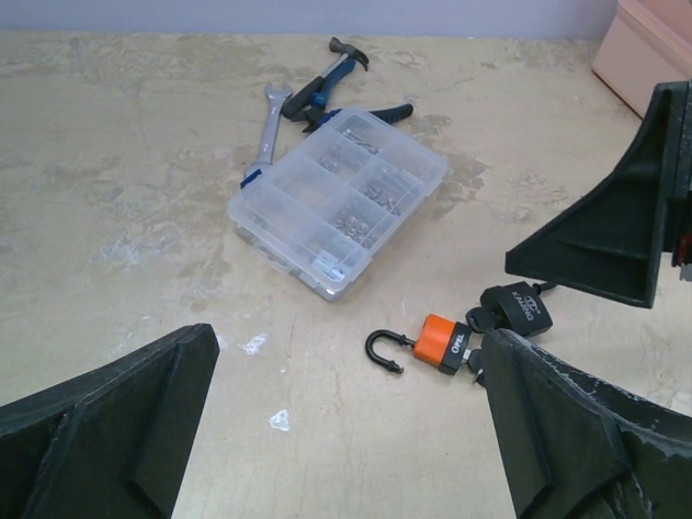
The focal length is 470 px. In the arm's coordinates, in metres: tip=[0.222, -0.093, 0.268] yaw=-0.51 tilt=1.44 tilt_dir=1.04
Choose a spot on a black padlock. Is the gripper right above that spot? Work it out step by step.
Black padlock: at (511, 309)
Spot straight below the gripper: (312, 480)
Gap right in the picture ≈ 0.173 m
Gap up in the picture ≈ 0.144 m
Picture right, in the arm's axes = (cos(yaw), sin(yaw)) = (cos(-0.51), sin(-0.51)) = (0.873, -0.488)
Picture up, in the arm's axes = (-sin(yaw), cos(yaw)) = (0.488, 0.873)
Move = gap right × picture right + gap up × picture up = 0.173 × (0.873, -0.488) + 0.144 × (0.488, 0.873) = (0.221, 0.041) m
Target = tip + move = (0.222, -0.093) + (0.221, 0.041) = (0.443, -0.052) m
Length of the move = √(0.221² + 0.041²) = 0.225 m
Lined up (within 0.02 m)? 0.225 ≥ 0.02, so no
